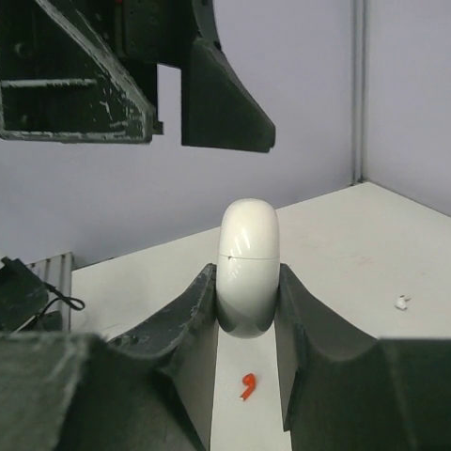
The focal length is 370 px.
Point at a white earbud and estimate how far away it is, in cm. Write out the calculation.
Pixel: (248, 246)
Edges: (244, 336), (252, 199)
Apparent size = √((252 - 244)² + (336 - 199)²) = 137 px
Real size ≈ 4.6 cm
Depth = focal length × real size / apparent size = 370 × 4.6 / 137 = 12.4 cm
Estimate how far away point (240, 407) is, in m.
0.400
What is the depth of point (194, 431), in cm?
7.6
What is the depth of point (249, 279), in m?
0.110
